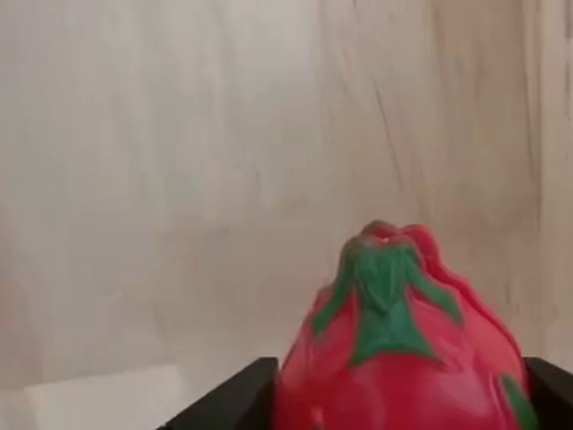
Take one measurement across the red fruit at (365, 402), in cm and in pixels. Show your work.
Real size: about 4.0 cm
Endpoints: (276, 402), (528, 402)
Apparent size = 528 - 276 = 252 px
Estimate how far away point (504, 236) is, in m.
0.132
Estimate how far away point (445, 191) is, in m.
0.129
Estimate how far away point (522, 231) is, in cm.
13.2
